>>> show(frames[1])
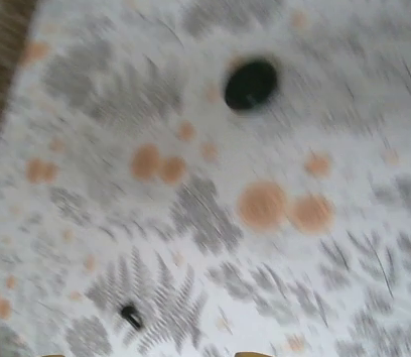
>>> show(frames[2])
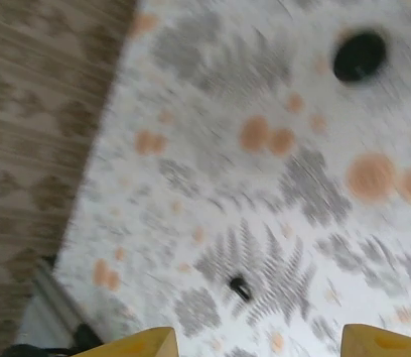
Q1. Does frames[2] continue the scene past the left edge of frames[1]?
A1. yes

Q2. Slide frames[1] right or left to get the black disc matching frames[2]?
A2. right

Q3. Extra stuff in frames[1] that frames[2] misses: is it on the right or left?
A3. right

